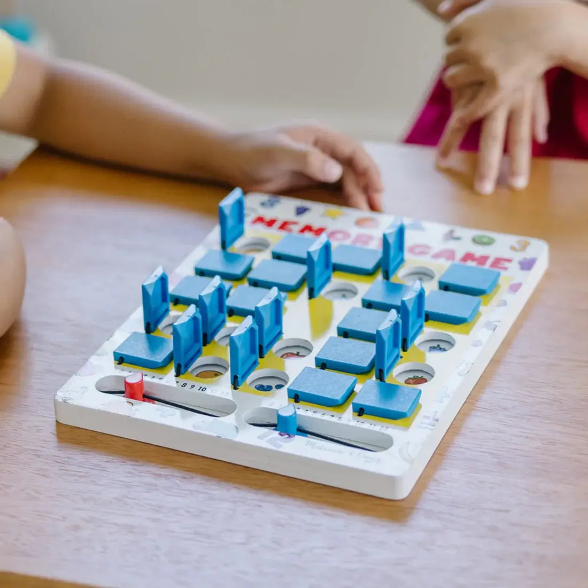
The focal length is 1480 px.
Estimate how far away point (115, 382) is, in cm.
86.9
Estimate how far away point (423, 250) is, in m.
0.998
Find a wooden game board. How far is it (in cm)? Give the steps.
Position in the image: (298, 349)
Endpoints: (58, 419), (538, 282)
Apparent size = sqrt((538 - 58)^2 + (419 - 282)^2) = 499 px
True size: about 29.0 cm
Depth = focal length * true size / apparent size = 1480 * 29.0 / 499 = 86.0 cm
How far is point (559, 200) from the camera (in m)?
1.098
